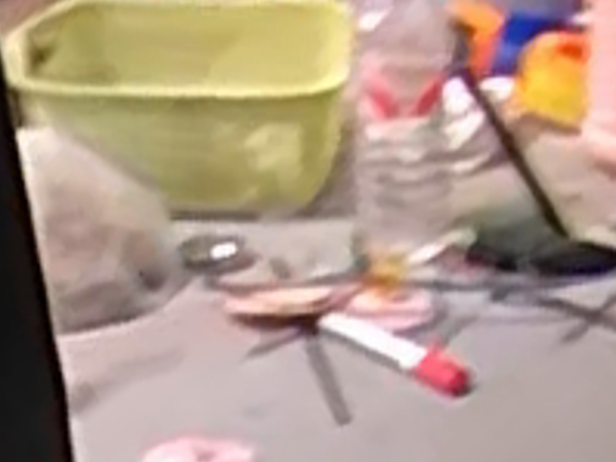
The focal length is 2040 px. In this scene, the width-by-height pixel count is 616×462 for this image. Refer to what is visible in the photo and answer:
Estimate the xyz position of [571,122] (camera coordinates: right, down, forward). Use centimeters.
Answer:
(22.4, -9.3, 174.0)

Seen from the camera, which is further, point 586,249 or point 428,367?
point 586,249

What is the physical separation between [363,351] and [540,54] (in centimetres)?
50.7

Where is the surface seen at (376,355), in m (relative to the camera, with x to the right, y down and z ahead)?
(0.043, 0.079, 1.310)

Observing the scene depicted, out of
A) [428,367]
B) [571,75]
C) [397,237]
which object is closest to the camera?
[428,367]

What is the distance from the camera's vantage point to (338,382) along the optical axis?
1277 mm

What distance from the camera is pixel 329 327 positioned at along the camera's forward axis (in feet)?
4.397

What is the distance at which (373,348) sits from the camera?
4.341 feet

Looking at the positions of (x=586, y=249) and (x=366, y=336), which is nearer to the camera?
(x=366, y=336)

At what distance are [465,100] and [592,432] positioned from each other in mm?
342

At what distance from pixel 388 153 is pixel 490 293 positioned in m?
0.119

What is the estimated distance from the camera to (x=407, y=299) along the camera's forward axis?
137.3 centimetres

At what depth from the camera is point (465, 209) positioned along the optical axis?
62.15 inches

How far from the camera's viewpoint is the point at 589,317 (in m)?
1.378

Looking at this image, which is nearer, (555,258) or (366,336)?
(366,336)

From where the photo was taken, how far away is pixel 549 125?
1755 mm

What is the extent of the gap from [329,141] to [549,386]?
0.301 metres

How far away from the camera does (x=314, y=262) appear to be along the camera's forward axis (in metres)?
1.406

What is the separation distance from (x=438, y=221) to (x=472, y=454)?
0.267 meters

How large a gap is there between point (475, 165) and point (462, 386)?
0.289 m

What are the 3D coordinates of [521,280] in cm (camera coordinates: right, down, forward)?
(14.5, 3.3, 139.1)

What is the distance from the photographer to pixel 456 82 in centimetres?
152.6

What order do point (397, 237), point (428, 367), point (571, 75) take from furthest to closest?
point (571, 75) → point (397, 237) → point (428, 367)
